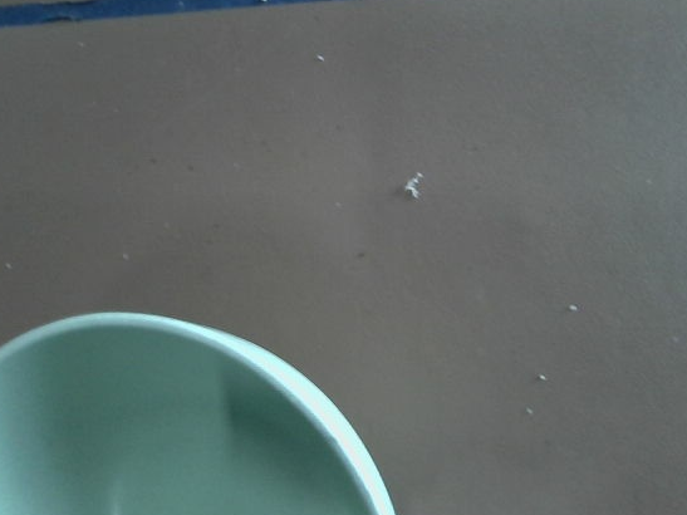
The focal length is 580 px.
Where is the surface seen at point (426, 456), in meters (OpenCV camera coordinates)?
(0.028, 0.067, 0.196)

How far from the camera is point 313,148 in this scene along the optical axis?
0.708ft

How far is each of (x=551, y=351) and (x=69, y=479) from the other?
0.538 ft

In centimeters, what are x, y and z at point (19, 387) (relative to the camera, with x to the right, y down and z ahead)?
(-10.0, 4.0, 18.1)

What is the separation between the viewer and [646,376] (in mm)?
184

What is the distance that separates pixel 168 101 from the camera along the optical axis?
9.10 inches

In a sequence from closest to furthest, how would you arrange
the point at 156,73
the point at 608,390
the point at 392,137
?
the point at 608,390 → the point at 392,137 → the point at 156,73

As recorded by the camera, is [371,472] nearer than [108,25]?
Yes

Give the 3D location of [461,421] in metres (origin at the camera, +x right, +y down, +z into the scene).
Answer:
(0.039, 0.055, 0.194)

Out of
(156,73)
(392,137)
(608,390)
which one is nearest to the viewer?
(608,390)

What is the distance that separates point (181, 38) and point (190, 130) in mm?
39

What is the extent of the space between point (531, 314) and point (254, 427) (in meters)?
0.100

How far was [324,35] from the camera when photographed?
219mm

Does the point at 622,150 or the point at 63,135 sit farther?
the point at 63,135

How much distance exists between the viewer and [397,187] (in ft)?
0.680

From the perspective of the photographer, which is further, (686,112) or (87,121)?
(87,121)

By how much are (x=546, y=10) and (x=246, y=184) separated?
12.4cm

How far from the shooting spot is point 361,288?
0.678ft

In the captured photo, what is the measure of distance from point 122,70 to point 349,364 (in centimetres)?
15.1

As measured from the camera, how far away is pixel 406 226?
8.08 inches

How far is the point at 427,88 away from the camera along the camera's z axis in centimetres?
20.8

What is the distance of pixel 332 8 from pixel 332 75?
27 millimetres

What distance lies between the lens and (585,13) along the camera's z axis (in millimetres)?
199
